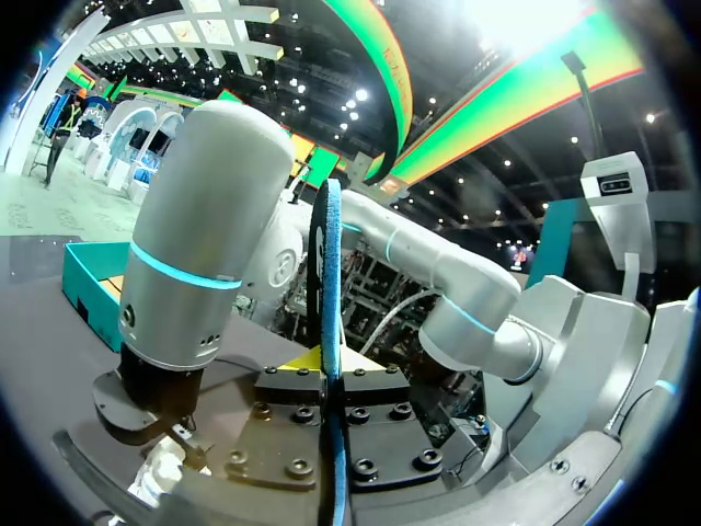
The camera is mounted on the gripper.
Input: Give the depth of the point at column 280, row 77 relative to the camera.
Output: 4.50 meters
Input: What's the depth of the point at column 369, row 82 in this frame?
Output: 3.77 meters
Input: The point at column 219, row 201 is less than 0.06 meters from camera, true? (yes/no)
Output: No
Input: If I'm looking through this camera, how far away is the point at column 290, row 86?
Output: 4.75 meters
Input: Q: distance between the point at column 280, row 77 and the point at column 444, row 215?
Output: 6.21 meters
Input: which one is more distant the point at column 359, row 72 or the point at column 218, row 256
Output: The point at column 359, row 72
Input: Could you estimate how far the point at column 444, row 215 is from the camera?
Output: 6.59 meters
